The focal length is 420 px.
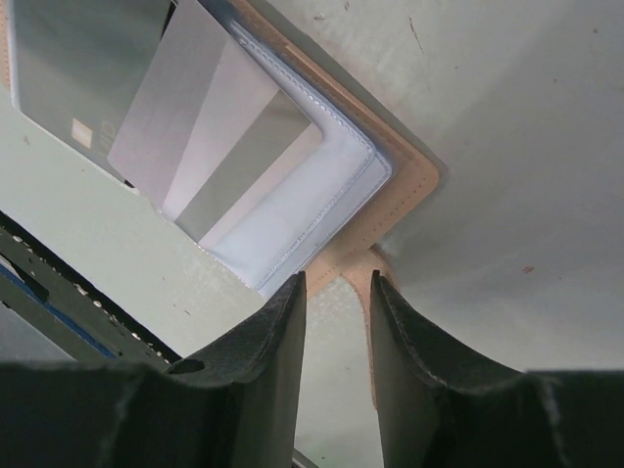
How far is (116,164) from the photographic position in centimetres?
17.3

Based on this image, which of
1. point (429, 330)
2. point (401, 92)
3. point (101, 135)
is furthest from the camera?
point (101, 135)

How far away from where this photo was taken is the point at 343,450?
0.255 metres

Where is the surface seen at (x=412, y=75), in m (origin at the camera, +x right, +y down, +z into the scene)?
(0.027, -0.042, 0.109)

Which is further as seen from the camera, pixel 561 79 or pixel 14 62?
pixel 14 62

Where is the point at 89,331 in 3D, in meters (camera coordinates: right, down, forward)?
(-0.166, 0.073, 0.326)

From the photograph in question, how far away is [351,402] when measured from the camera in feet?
0.717

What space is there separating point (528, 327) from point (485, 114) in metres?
0.076

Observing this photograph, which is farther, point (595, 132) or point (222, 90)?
point (222, 90)

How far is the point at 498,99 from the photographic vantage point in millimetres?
102

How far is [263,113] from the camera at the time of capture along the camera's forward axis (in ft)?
0.422

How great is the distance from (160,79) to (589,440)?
0.143 metres

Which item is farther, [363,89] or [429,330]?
[363,89]

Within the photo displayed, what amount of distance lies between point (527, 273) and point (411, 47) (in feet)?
0.249

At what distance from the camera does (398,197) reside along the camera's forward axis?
13.0 centimetres

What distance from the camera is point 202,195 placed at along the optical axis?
0.534 ft

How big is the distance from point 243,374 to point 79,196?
19.4 centimetres

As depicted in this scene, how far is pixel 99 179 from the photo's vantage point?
0.207 meters

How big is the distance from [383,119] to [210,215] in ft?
0.264

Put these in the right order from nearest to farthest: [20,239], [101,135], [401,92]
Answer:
[401,92], [101,135], [20,239]

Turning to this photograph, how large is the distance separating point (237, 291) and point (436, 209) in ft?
0.370

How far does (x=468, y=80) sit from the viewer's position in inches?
4.07

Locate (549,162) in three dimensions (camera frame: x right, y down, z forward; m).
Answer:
(0.061, -0.019, 0.105)
